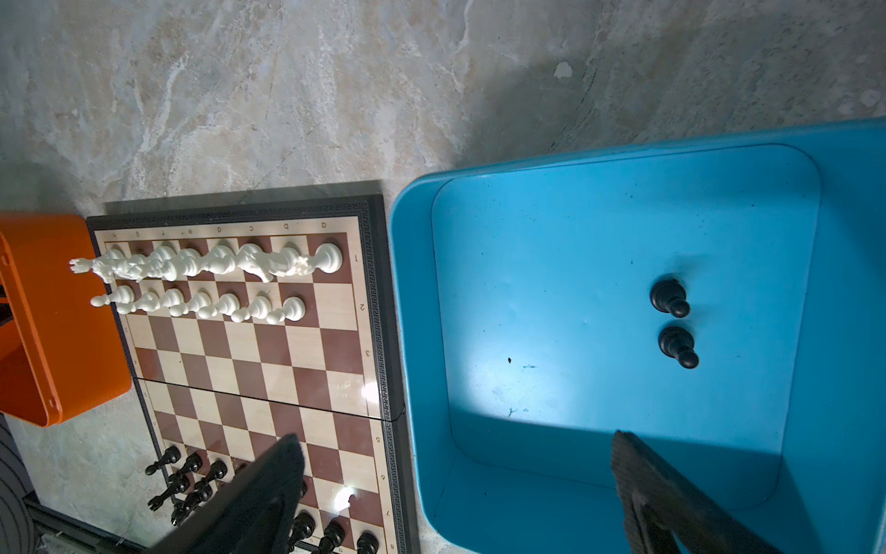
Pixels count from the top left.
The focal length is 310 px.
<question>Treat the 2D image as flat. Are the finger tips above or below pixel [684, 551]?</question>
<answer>above</answer>
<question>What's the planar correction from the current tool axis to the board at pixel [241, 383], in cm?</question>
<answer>left: 17.6 cm, down: 10.7 cm</answer>
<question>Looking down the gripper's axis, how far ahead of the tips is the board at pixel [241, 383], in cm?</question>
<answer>approximately 13.3 cm</answer>
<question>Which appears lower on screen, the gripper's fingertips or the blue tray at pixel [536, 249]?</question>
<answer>the gripper's fingertips</answer>
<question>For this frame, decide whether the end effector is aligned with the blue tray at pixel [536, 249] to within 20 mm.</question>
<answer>no</answer>
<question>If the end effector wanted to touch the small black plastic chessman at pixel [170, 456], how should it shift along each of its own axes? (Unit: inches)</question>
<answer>left: 10.9 in, down: 7.9 in, forward: 5.5 in</answer>
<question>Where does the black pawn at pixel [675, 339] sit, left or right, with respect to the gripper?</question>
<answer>right</answer>
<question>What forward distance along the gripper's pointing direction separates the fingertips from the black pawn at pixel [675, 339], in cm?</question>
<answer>approximately 6.5 cm</answer>
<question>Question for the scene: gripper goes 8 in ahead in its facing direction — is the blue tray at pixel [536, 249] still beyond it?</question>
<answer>no</answer>
